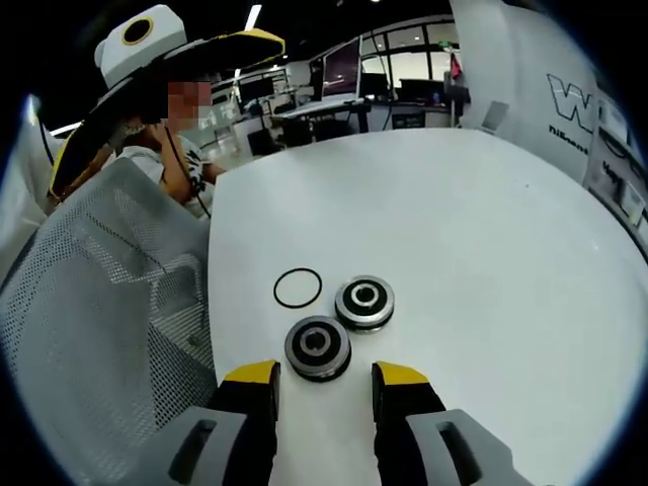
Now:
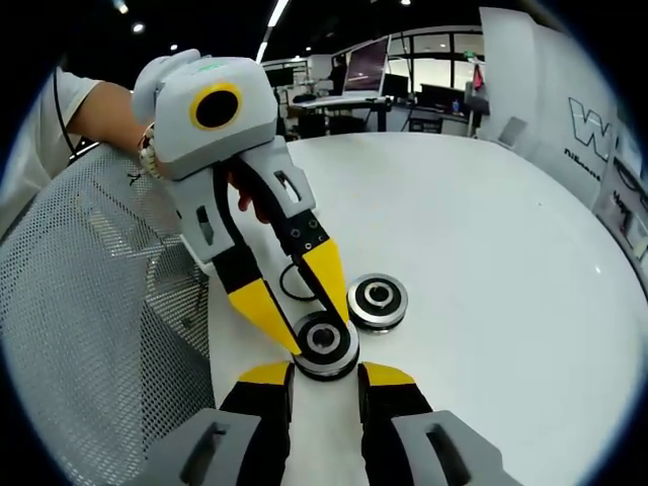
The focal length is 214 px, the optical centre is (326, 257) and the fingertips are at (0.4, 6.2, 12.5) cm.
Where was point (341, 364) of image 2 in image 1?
[333, 364]
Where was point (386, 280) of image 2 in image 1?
[371, 281]
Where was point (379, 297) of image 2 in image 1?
[365, 297]
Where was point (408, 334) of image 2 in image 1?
[399, 330]
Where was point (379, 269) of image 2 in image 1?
[364, 271]
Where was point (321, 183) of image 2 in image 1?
[307, 192]
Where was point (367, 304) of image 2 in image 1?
[354, 305]
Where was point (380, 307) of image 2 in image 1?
[367, 307]
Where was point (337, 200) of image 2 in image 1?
[323, 208]
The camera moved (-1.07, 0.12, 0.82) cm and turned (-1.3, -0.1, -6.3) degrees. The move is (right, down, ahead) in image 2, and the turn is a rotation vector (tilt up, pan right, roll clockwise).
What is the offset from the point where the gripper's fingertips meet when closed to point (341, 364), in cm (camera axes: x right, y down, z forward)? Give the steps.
In image 1: (333, 364)
Lens distortion: too large to triangulate
Depth ~ 10.9 cm
Right of the camera ~ 0.8 cm
Down from the camera ~ 6.0 cm
Offset = (right, down, depth) - fingertips = (0.8, 6.0, 10.9) - (0.4, 6.2, 12.5) = (0.4, -0.2, -1.6) cm
Would the fingertips close on that exact spot? yes
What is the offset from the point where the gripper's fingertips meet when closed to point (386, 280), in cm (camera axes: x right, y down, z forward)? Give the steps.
In image 1: (371, 281)
Lens distortion: small
Without the rotation = (371, 281) rotated by (1.3, 0.1, 6.3) degrees = (369, 281)
Disparity in x = 369 - 386 = -17 px
Pixels from centre = 369 - 326 = 43 px
Depth = (focal length * move right - pixels from centre * move ahead) / disparity = (214 * (-1.07) - 43 * 0.82) / (-17) = (-228.98 - 35.26) / (-17) = -264.24 / (-17) = 15.5 cm
Right of the camera = (x - centre x) * depth / focal length = (386 - 326) * 15.5 / 214 = 4.3 cm
Down from the camera = (y - centre y) * depth / focal length = (280 - 257) * 15.5 / 214 = 1.7 cm
Offset = (right, down, depth) - fingertips = (4.3, 1.7, 15.5) - (0.4, 6.2, 12.5) = (3.9, -4.5, 3.0) cm
Would the fingertips close on that exact spot? no
